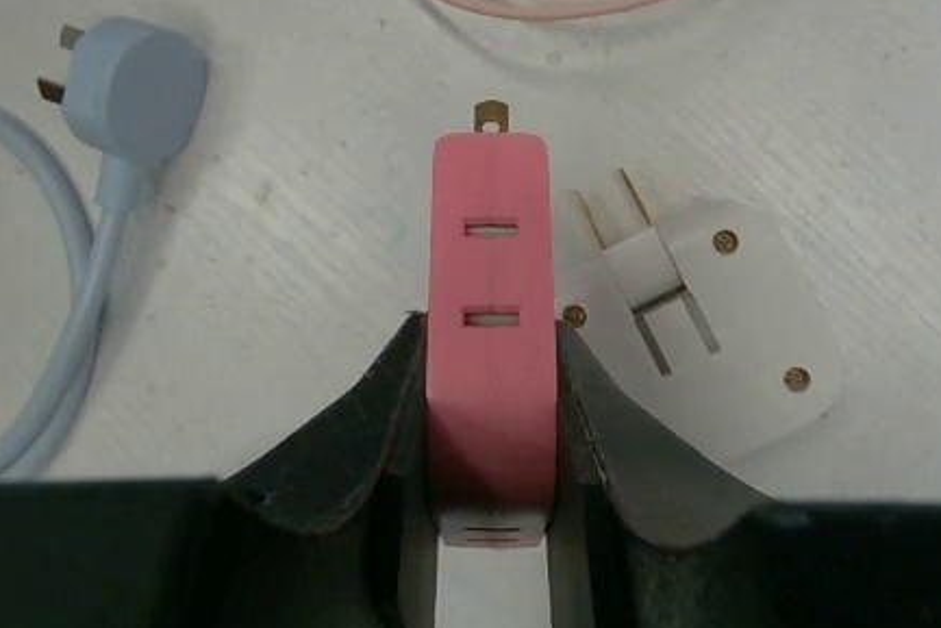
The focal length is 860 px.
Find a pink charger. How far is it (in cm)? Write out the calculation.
Position in the image: (492, 322)
Endpoints: (429, 324), (555, 324)
Apparent span = 555 - 429 = 126 px
Real span ≈ 1.8 cm
Depth = focal length × real span / apparent span = 860 × 1.8 / 126 = 12.3 cm
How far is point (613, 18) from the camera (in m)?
0.22
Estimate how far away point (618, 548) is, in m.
0.06
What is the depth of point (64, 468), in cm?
25.1
